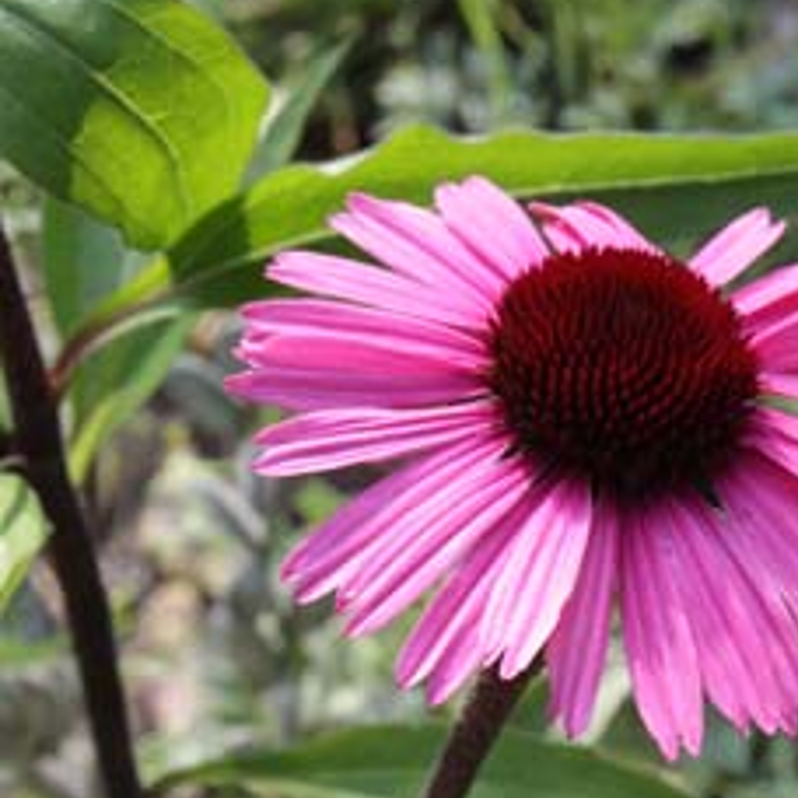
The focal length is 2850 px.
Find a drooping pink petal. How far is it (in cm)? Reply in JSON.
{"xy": [372, 435], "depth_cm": 35.3}
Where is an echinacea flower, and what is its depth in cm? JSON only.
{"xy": [596, 453], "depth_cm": 35.6}
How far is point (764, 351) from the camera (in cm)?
37.1
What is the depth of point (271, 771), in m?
0.443
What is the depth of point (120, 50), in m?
0.359
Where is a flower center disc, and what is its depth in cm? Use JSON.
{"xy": [621, 372], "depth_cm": 35.8}
